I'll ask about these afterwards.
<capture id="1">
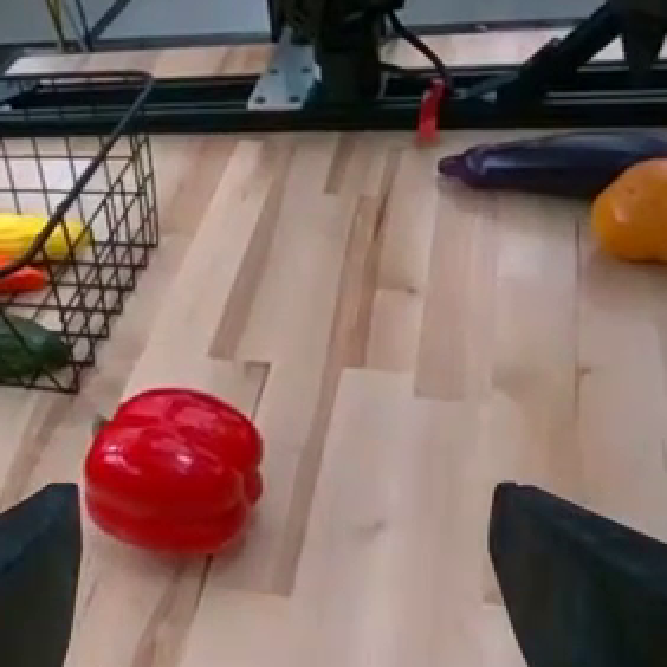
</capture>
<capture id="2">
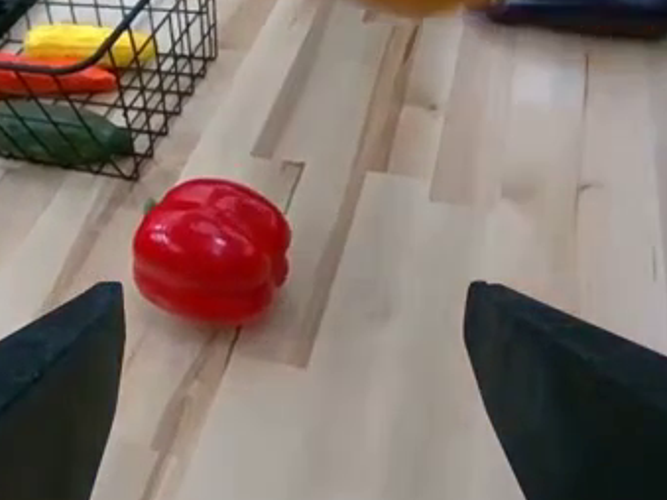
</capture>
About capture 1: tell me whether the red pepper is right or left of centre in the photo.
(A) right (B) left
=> B
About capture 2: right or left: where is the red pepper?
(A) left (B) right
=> A
